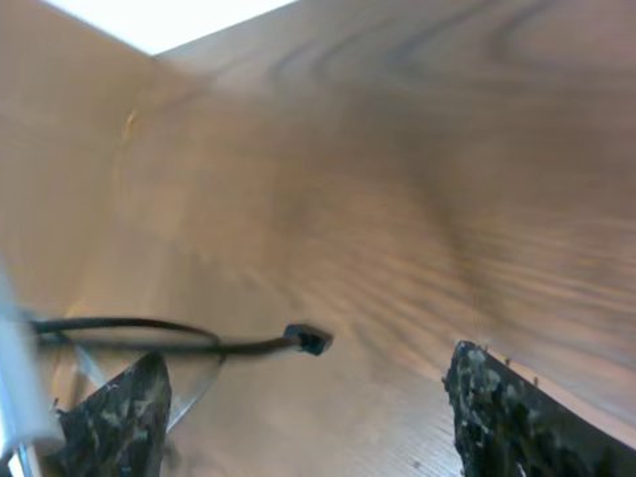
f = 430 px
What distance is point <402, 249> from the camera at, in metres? 0.339
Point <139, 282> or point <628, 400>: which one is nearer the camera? point <628, 400>
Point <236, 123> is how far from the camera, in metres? 0.576
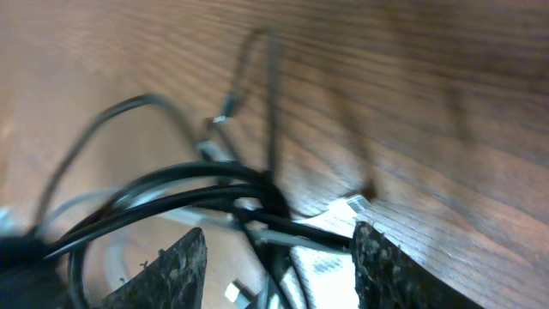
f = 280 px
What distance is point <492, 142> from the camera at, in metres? 0.149
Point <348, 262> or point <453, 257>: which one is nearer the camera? point <453, 257>
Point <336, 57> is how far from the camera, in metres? 0.198
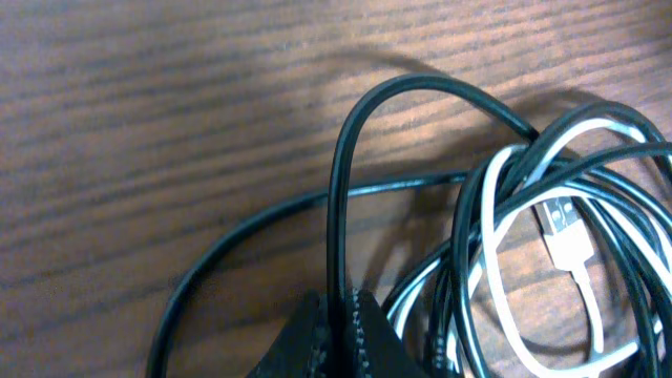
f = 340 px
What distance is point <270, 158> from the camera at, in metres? 0.099
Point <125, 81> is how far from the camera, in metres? 0.091
